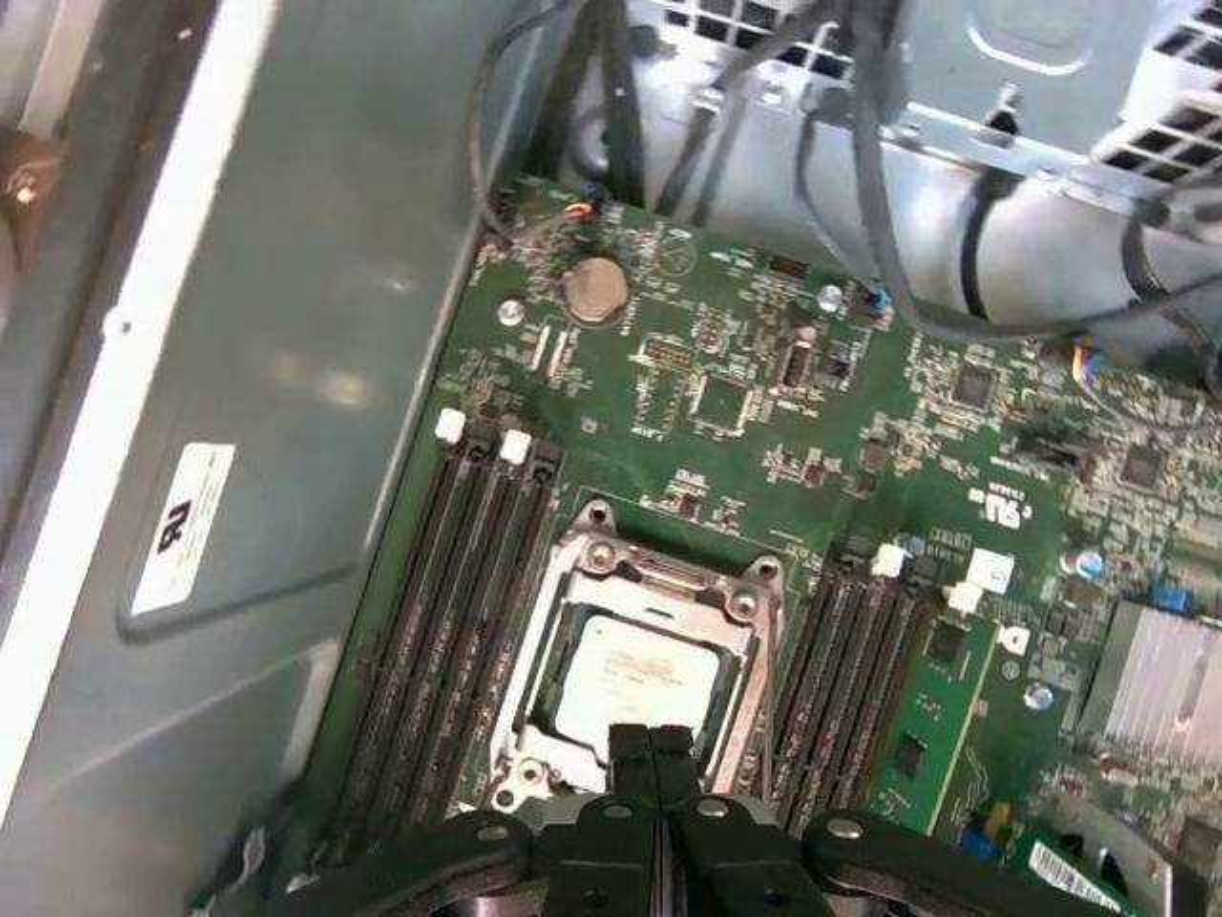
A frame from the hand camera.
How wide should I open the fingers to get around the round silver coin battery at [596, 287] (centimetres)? Approx. 2.1 cm.
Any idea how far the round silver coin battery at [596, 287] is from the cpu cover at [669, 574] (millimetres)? Approx. 91 mm.
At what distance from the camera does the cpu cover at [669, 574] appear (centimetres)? Approx. 23.2 cm.
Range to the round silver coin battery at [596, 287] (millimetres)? Approx. 235 mm.
